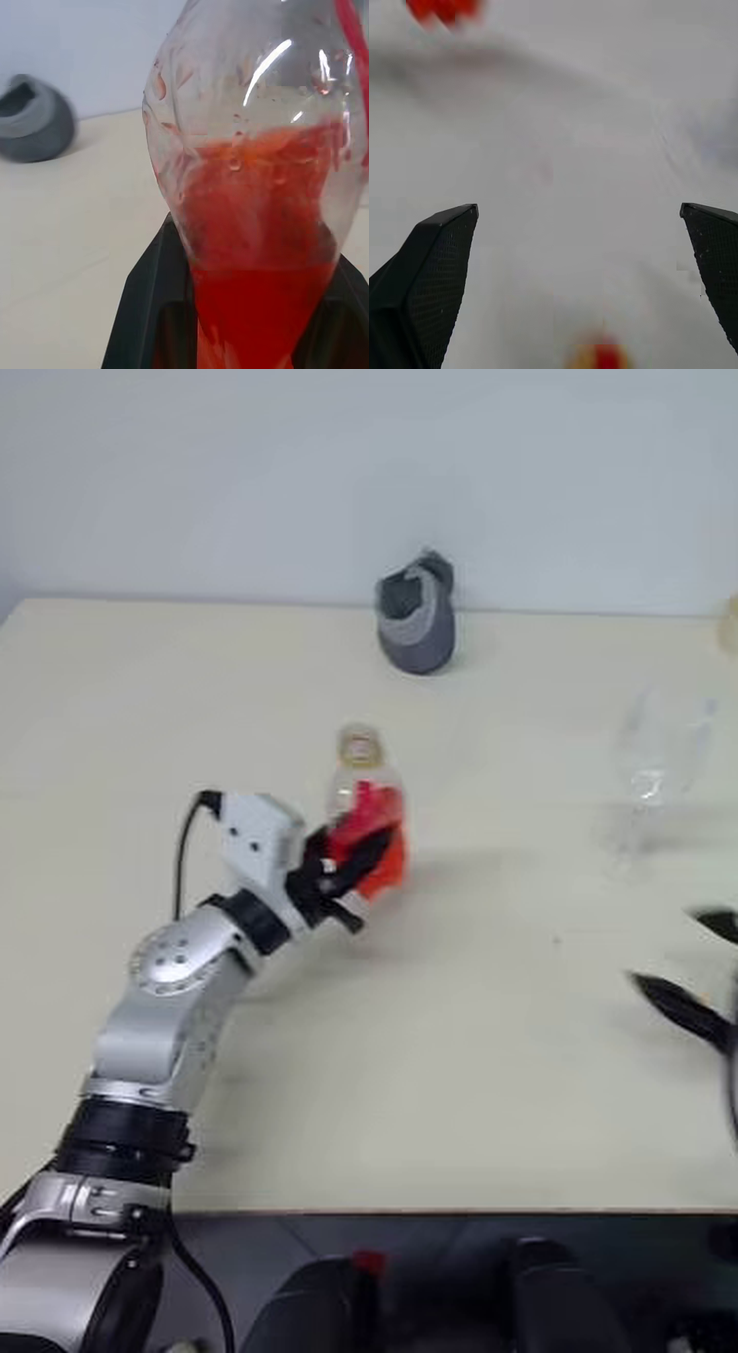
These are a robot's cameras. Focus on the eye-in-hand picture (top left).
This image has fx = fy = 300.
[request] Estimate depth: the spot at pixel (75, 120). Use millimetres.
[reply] 416 millimetres.
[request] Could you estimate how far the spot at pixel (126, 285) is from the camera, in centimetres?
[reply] 6 centimetres.
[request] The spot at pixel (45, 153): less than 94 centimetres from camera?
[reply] Yes.
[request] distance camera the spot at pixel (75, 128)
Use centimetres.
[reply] 42 centimetres.
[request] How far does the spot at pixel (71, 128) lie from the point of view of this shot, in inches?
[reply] 16 inches.
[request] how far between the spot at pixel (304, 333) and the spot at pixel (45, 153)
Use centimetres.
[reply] 42 centimetres.
